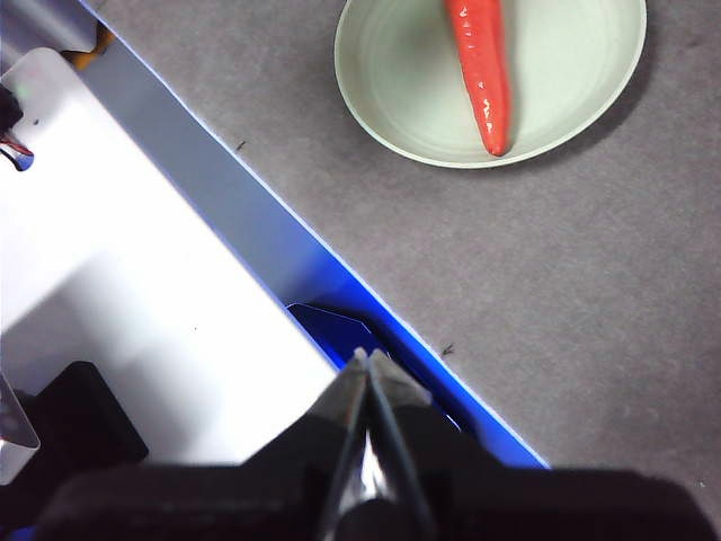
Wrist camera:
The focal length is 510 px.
Estimate depth: pixel (536, 393). [cm]
29.3 centimetres
Distance of pixel (694, 384) from the lens? [cm]
27.5 centimetres
pixel (77, 104) further from lens than pixel (523, 122)
Write 1 for yes and 0 for no.
1
So how far away from us is pixel (47, 472) in this picture? [cm]
35.8 centimetres
Please report the distance between the lens and pixel (330, 81). [cm]
38.2 centimetres
At what distance from the camera does pixel (114, 408) appear? [cm]
36.5 centimetres
